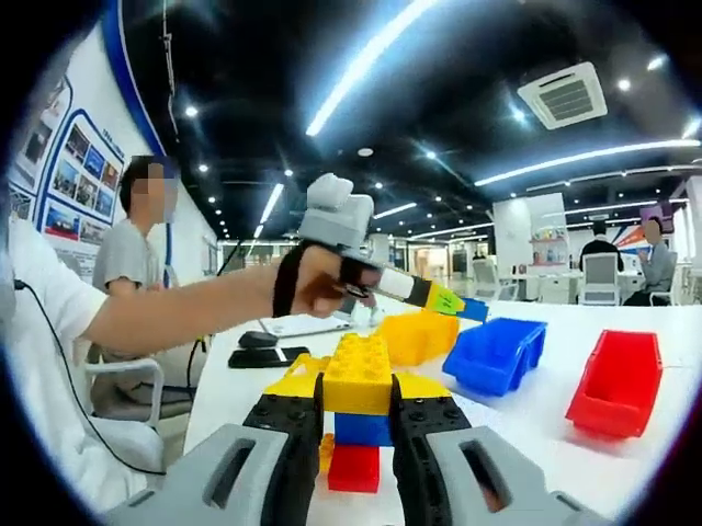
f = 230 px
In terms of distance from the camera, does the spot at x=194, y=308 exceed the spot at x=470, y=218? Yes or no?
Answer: no
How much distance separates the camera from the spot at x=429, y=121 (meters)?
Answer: 2.41
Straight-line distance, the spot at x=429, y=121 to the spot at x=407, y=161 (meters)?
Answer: 1.03
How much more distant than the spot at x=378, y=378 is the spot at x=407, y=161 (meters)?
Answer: 3.32
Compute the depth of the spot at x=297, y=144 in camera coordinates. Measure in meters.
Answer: 2.92
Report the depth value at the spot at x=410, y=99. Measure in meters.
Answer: 2.04
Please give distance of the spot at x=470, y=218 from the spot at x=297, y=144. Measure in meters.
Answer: 4.00
